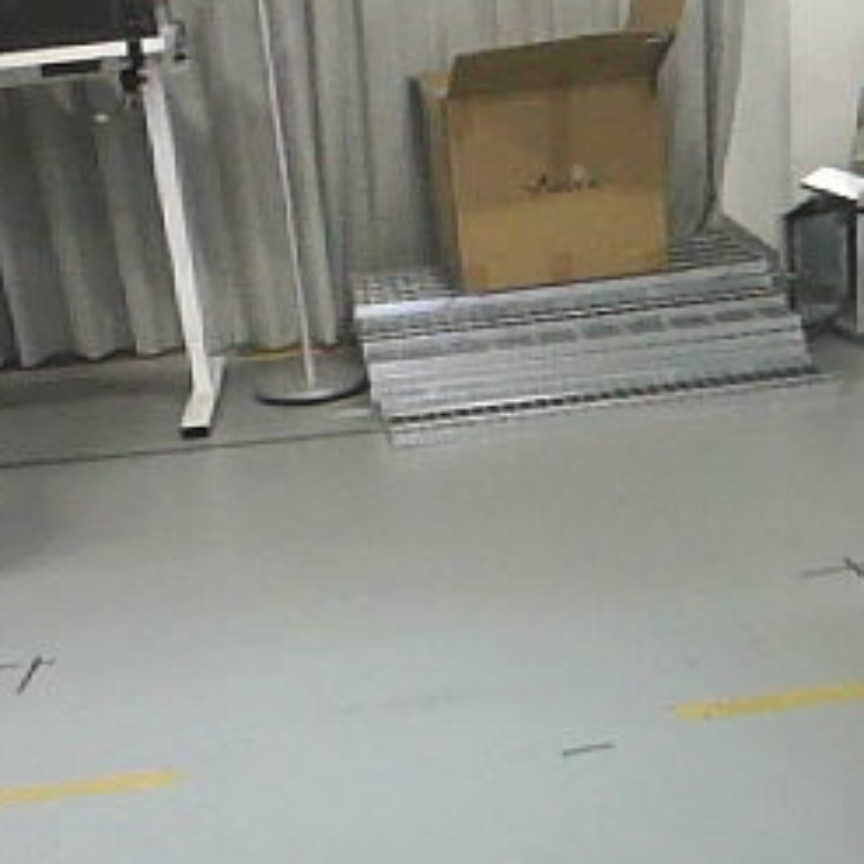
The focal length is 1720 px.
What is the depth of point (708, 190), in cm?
452.6
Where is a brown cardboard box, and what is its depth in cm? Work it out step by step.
Pixel: (550, 134)
Endpoints: (428, 148), (665, 121)
Apparent span = √((665 - 428)² + (148 - 121)²) = 239 px
Actual span ≈ 54.1 cm
Distance = focal length · actual span / apparent span = 1720 · 54.1 / 239 = 389.3 cm
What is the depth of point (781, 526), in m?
2.957
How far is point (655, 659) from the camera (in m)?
2.501
